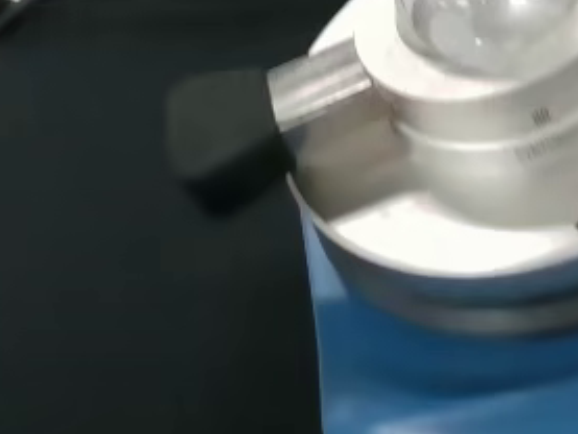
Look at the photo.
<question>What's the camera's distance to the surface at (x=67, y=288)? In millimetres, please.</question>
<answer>~502 millimetres.</answer>
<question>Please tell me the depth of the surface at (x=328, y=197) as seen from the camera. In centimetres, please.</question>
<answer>~35.9 centimetres.</answer>
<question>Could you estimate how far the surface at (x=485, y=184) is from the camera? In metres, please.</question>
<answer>~0.326 metres.</answer>
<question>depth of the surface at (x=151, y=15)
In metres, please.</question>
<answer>~0.595 metres.</answer>
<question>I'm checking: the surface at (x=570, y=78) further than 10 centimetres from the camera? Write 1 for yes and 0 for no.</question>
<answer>1</answer>
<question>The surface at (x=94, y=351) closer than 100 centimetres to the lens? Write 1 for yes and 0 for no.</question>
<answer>1</answer>
